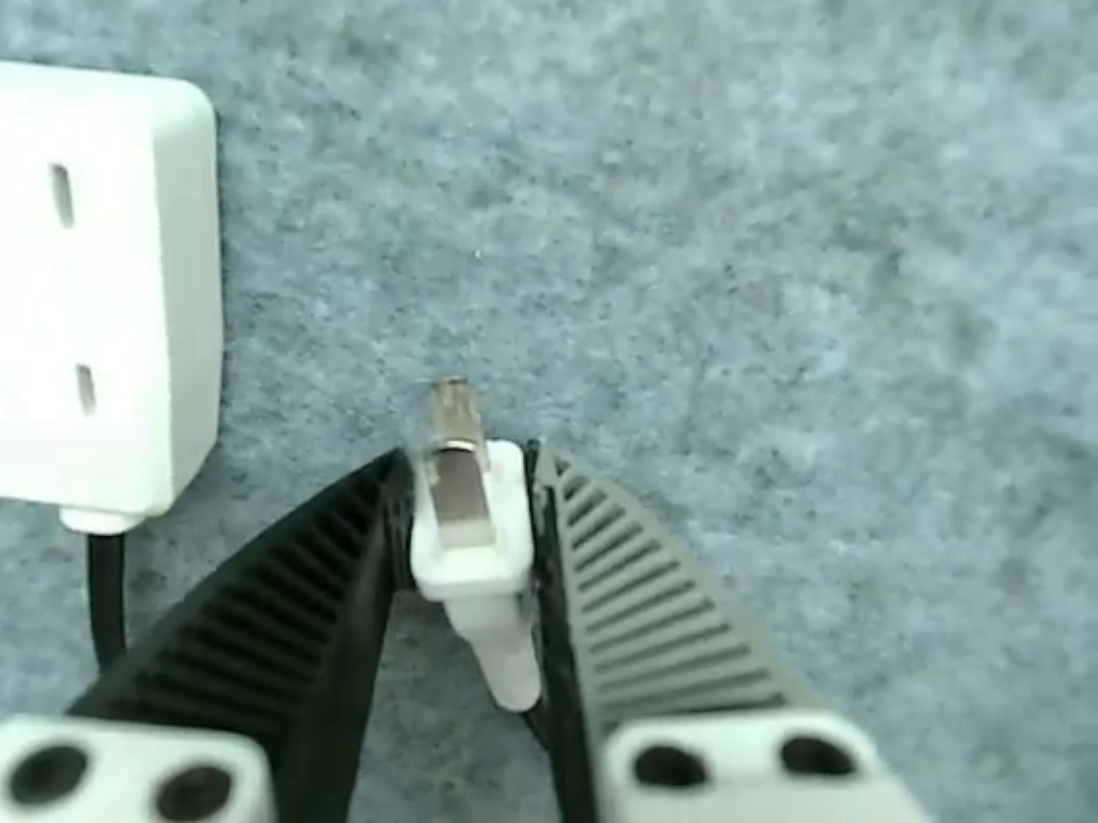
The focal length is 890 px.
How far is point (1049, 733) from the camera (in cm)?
14.4
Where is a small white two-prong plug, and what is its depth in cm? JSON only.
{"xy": [469, 540], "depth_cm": 11.2}
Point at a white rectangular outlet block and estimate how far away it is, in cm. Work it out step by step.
Position in the image: (46, 284)
Opposite edges: (40, 66), (55, 505)
Size in the image = sqrt((55 - 40)**2 + (505 - 66)**2) = 439 px
Real size ~ 5.1 cm
Depth = focal length * real size / size in the image = 890 * 5.1 / 439 = 10.3 cm
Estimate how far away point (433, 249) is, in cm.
11.1
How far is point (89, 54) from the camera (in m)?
0.101
